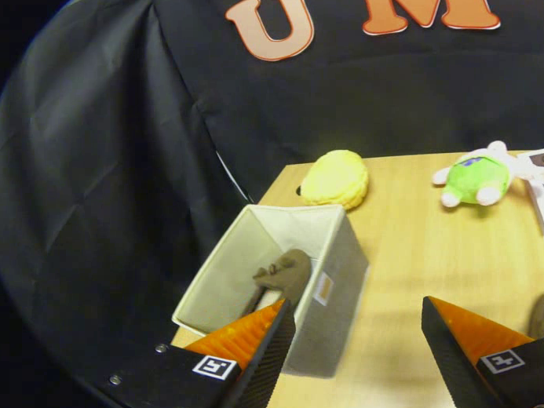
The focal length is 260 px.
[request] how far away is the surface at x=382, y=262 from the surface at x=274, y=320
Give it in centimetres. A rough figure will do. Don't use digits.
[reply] Thirty-seven centimetres.
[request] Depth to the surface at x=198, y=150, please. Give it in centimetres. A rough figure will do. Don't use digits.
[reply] Ninety-eight centimetres.
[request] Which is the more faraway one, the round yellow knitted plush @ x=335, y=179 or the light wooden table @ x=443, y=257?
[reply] The round yellow knitted plush.
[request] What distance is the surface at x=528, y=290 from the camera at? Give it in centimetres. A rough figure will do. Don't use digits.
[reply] Twenty-two centimetres.
